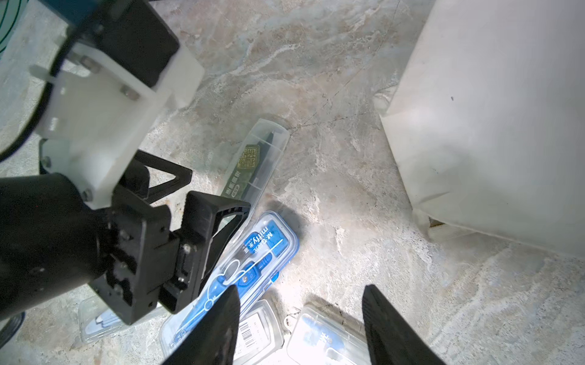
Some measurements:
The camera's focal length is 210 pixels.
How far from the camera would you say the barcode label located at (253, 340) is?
8.0 inches
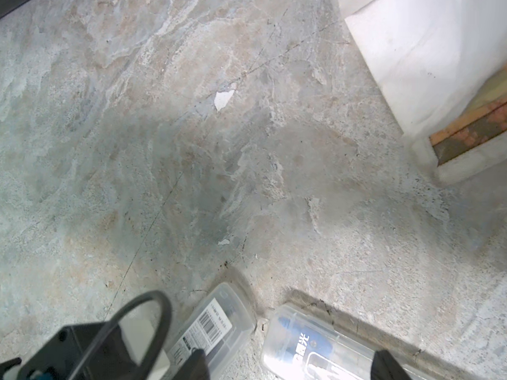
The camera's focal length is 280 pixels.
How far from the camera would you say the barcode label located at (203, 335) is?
8.8 inches
